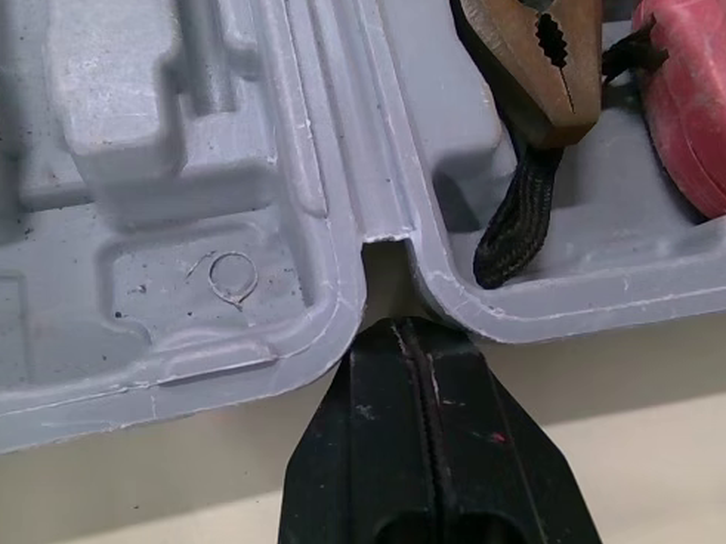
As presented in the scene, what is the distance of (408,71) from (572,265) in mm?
43

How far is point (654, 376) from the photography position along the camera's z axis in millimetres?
99

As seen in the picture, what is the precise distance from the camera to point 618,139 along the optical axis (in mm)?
112

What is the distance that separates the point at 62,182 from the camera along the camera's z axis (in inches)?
3.73

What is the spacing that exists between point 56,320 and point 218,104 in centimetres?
4.4

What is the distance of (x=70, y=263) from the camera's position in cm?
9.5

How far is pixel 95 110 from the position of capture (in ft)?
0.305

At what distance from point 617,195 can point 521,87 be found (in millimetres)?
28

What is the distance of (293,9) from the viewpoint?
0.323 ft

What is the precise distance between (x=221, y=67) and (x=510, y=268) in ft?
0.193

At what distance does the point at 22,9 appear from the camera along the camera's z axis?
0.102m

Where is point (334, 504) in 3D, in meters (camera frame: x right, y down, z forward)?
(-0.003, 0.025, 0.060)

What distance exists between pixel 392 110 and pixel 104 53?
0.049 metres

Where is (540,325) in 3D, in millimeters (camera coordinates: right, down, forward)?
(26, 8, 84)

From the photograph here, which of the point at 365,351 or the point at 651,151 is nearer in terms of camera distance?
the point at 365,351

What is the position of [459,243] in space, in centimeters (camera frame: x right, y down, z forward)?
(1.6, -0.5, 9.6)

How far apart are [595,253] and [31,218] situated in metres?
0.097

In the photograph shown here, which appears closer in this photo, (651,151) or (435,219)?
(435,219)

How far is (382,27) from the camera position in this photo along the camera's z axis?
98mm

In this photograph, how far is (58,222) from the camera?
0.317ft

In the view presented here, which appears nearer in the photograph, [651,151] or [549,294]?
[549,294]
